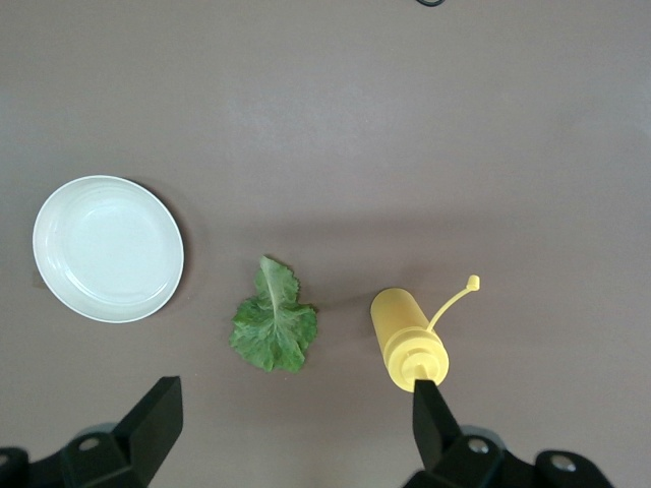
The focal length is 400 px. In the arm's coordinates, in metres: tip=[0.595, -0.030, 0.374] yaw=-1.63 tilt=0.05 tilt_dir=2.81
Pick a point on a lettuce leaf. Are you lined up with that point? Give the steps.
Lettuce leaf: at (273, 330)
Where the gripper would land: (321, 243)
Gap right in the picture ≈ -0.067 m
Gap up in the picture ≈ -0.119 m
Picture right, in the arm's axes = (cos(yaw), sin(yaw)) = (cos(-1.63), sin(-1.63)) = (-0.059, -0.998)
Picture up, in the arm's axes = (-sin(yaw), cos(yaw)) = (0.998, -0.059)
Move = gap right × picture right + gap up × picture up = -0.067 × (-0.059, -0.998) + (-0.119) × (0.998, -0.059) = (-0.115, 0.074) m
Goal = tip + move = (0.595, -0.030) + (-0.115, 0.074) = (0.480, 0.044) m
Distance to move = √((-0.115)² + 0.074²) = 0.137 m
Lined up (within 0.02 m)? 0.137 ≥ 0.02, so no
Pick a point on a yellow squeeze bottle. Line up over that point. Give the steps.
Yellow squeeze bottle: at (407, 346)
Where the gripper would land: (321, 243)
Gap right in the picture ≈ 0.088 m
Gap up in the picture ≈ -0.078 m
Picture right, in the arm's axes = (cos(yaw), sin(yaw)) = (cos(-1.63), sin(-1.63)) = (-0.059, -0.998)
Picture up, in the arm's axes = (-sin(yaw), cos(yaw)) = (0.998, -0.059)
Move = gap right × picture right + gap up × picture up = 0.088 × (-0.059, -0.998) + (-0.078) × (0.998, -0.059) = (-0.083, -0.083) m
Goal = tip + move = (0.595, -0.030) + (-0.083, -0.083) = (0.512, -0.113) m
Distance to move = √((-0.083)² + (-0.083)²) = 0.117 m
Lined up before the move (within 0.02 m)? 0.117 ≥ 0.02, so no
